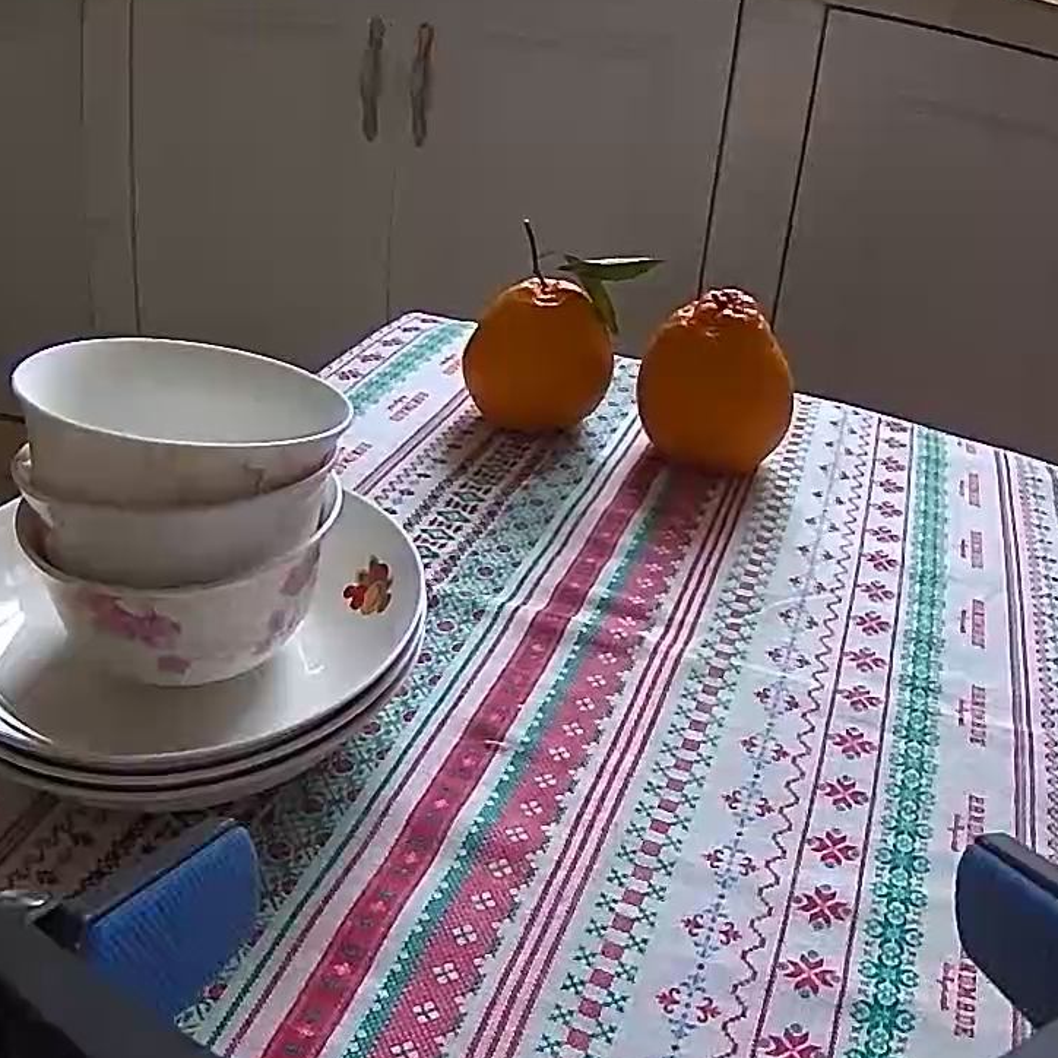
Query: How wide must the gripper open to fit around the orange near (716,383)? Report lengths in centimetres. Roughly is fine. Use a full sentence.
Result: Width-wise, the orange near (716,383) comes in at 8 cm.
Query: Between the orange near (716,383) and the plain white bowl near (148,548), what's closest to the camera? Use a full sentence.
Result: For the orange near (716,383) versus the plain white bowl near (148,548), closer to the camera is the plain white bowl.
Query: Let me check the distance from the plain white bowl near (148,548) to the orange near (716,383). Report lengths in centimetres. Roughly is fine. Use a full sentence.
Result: The segment joining the plain white bowl near (148,548) and the orange near (716,383) has a length of 31 cm.
